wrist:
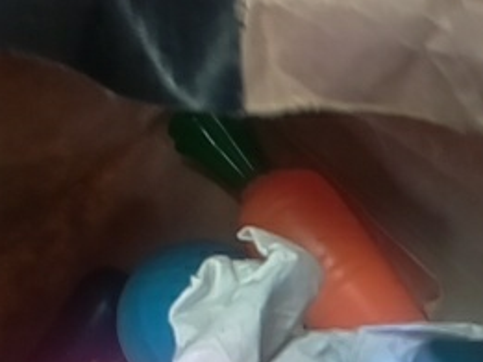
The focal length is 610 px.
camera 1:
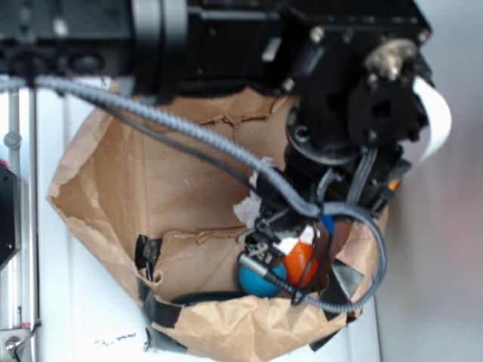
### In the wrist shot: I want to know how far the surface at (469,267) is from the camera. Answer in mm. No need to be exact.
Roughly 162 millimetres.

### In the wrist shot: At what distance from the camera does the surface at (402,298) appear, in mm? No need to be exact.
I'd estimate 154 millimetres.

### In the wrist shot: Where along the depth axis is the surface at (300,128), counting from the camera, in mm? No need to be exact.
About 181 millimetres from the camera.

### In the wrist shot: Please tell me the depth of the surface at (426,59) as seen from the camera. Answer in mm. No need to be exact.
72 millimetres or so.

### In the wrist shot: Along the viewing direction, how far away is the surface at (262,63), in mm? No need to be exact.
Depth: 74 millimetres.

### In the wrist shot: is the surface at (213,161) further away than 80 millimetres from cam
yes

